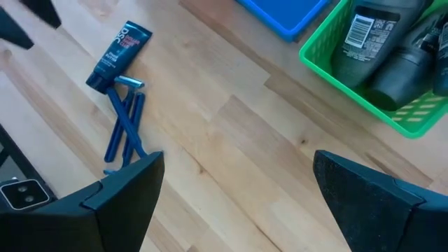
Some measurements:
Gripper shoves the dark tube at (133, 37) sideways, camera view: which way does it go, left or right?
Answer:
Left.
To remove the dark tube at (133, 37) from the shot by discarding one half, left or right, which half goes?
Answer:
Left.
